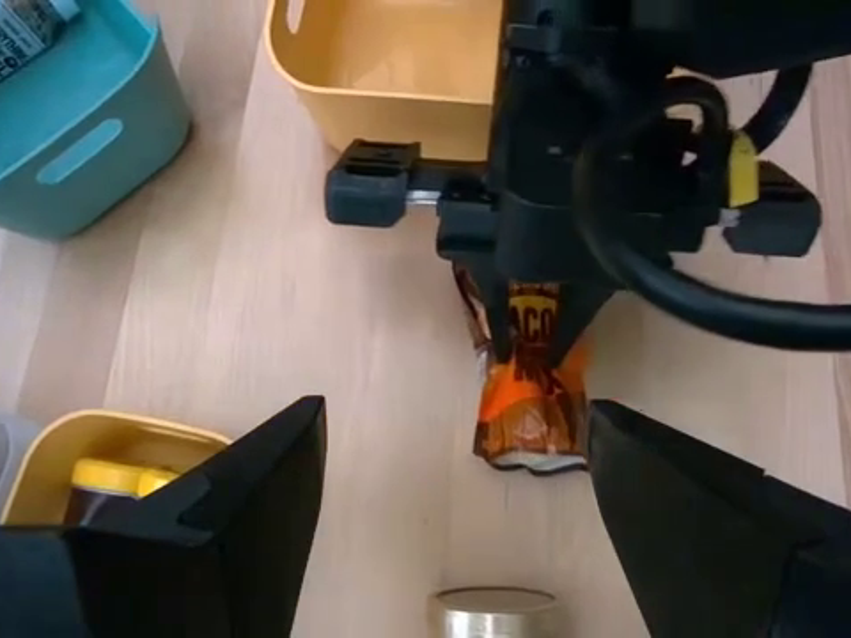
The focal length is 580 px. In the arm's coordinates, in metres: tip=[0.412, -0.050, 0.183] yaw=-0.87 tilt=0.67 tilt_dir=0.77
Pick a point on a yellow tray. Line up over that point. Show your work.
Yellow tray: pixel (387, 61)
Going straight down, the gripper lands at: (433, 480)
Offset right in the picture ≈ -0.022 m
Offset up in the picture ≈ 0.246 m
Picture right, in the arm's axes = (cos(yaw), sin(yaw)) = (cos(-0.87), sin(-0.87)) = (0.645, -0.764)
Picture up, in the arm's axes = (-sin(yaw), cos(yaw)) = (0.764, 0.645)
Move = offset right × picture right + offset up × picture up = -0.022 × (0.645, -0.764) + 0.246 × (0.764, 0.645) = (0.174, 0.175) m
Goal = tip + move = (0.412, -0.050) + (0.174, 0.175) = (0.586, 0.125) m
Length of the move = √(0.174² + 0.175²) = 0.247 m
Lined up before the move (within 0.02 m)? 0.247 ≥ 0.02, so no
